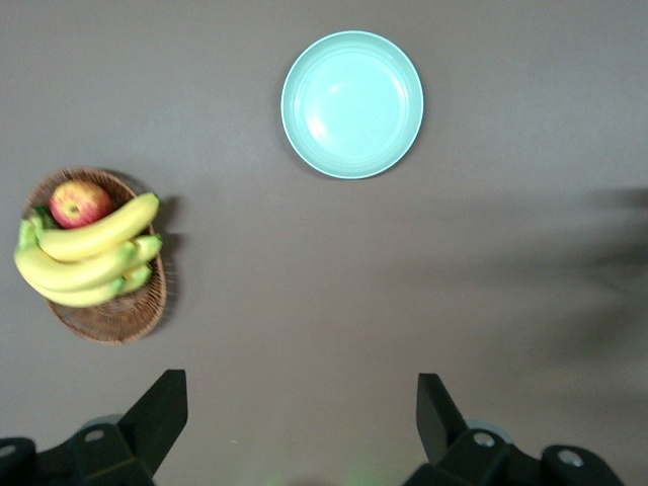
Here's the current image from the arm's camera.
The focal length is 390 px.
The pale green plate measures 20 cm across.
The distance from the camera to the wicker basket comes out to 63 cm.
